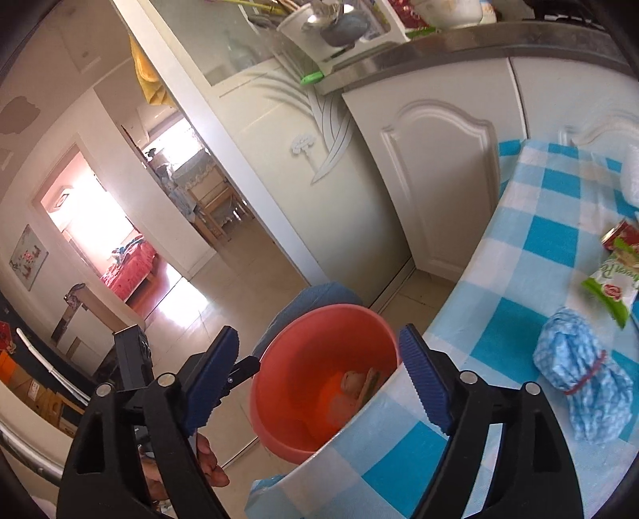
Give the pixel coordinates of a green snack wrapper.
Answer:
[611,288]

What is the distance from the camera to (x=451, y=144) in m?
0.395

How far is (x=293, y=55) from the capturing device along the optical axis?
0.461 metres

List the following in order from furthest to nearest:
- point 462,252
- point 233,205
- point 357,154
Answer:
point 233,205, point 357,154, point 462,252

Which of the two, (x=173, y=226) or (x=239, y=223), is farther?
(x=239, y=223)

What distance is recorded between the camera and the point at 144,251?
3146mm

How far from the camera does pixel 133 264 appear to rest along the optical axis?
2.946 metres

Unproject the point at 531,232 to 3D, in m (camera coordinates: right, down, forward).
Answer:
(0.201, -0.031, 0.170)

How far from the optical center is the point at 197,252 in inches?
90.23

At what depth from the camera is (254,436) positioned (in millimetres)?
759

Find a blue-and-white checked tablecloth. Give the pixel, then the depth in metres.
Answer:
(531,248), 0.161 metres

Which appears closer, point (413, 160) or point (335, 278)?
point (413, 160)

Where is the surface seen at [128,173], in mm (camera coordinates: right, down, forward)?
(-1747, -829, 1607)

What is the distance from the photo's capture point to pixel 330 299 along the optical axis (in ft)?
1.504

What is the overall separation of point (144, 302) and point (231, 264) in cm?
176.8

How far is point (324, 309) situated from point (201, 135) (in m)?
0.419

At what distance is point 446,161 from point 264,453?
104.9cm

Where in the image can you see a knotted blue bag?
(583,379)

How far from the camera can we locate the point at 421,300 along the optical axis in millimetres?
860

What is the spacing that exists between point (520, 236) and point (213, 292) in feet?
6.530
